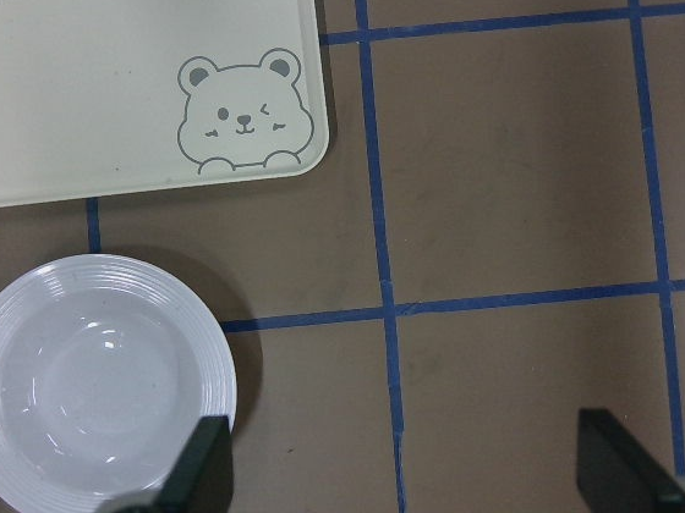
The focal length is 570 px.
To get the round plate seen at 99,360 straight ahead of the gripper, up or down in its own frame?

down

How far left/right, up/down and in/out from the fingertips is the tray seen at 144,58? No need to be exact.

left: 20 centimetres, up: 16 centimetres, forward: 34 centimetres

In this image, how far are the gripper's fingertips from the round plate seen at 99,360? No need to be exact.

40 centimetres

